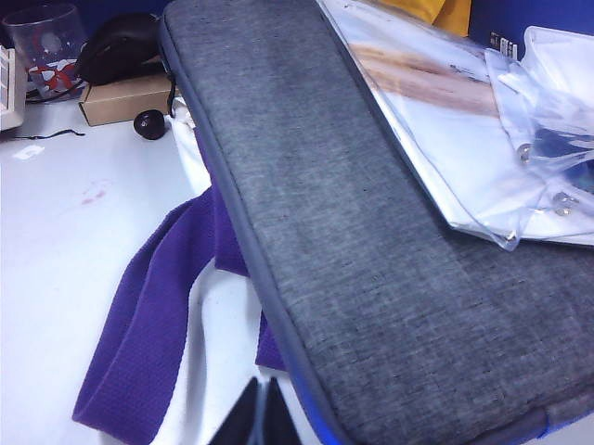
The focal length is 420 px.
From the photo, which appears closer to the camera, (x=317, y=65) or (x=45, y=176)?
(x=317, y=65)

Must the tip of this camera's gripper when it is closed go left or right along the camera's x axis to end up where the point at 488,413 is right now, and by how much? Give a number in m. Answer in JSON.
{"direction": "right", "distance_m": 0.065}

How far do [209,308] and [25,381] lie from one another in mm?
104

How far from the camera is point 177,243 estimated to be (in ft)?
0.816

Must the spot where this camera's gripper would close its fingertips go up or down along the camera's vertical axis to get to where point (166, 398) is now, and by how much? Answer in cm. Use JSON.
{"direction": "down", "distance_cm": 4.5}

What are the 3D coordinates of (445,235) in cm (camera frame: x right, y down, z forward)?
(6.0, 0.6, 17.9)

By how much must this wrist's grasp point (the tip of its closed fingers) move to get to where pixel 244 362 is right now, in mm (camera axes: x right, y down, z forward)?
(-22, 40, 133)

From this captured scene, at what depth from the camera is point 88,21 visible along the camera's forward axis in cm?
53.6

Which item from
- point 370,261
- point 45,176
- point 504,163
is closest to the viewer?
point 370,261

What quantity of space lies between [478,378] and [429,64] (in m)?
0.238

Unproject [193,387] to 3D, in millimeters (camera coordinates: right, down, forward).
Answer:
(-57, 86, 220)

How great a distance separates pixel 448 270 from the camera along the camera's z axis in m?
0.165

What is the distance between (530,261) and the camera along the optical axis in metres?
0.168

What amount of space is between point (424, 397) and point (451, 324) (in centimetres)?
2.9

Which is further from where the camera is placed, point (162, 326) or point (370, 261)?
point (162, 326)

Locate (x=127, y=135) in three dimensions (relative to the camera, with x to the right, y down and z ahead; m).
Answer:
(-0.180, -0.088, 0.438)

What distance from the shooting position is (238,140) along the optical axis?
23.7cm

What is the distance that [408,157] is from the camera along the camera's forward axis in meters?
0.186

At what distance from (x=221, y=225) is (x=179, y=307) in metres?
0.051

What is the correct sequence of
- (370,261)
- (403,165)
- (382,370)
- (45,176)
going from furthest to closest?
(45,176), (403,165), (370,261), (382,370)

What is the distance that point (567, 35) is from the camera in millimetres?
347

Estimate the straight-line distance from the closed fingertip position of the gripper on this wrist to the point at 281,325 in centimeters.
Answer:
6.0

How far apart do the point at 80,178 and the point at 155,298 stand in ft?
0.735

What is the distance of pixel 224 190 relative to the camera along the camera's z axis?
0.713 feet

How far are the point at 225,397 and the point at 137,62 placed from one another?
38.7 centimetres

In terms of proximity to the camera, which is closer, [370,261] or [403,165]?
[370,261]

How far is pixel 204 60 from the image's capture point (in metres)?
0.303
